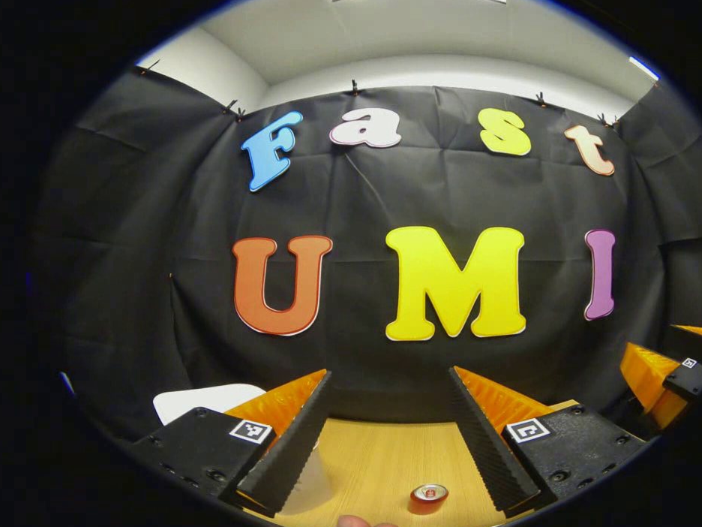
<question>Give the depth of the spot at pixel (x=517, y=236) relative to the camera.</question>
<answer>49.1 cm</answer>
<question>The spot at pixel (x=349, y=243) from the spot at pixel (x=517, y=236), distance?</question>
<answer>42.8 cm</answer>
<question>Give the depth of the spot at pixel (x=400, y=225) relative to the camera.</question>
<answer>57.4 cm</answer>
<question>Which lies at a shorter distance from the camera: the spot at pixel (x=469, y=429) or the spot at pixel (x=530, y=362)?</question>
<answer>the spot at pixel (x=469, y=429)</answer>
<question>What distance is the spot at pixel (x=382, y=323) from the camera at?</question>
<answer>54.0 cm</answer>
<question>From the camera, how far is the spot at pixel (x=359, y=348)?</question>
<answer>54.3 cm</answer>
